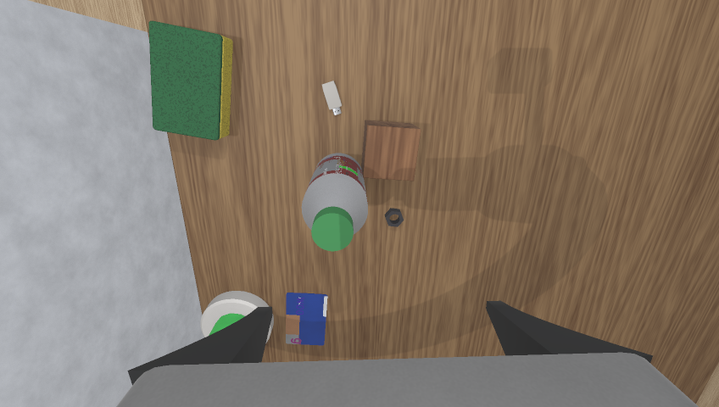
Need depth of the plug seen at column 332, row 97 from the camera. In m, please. 0.326 m from the camera.
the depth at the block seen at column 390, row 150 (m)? That's 0.301 m.
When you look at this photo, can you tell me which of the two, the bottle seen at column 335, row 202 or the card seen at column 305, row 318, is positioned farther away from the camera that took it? That would be the card.
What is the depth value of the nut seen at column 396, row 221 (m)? 0.377 m or so.
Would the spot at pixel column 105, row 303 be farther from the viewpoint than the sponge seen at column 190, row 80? yes
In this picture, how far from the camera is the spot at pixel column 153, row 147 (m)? Looks like 0.841 m.
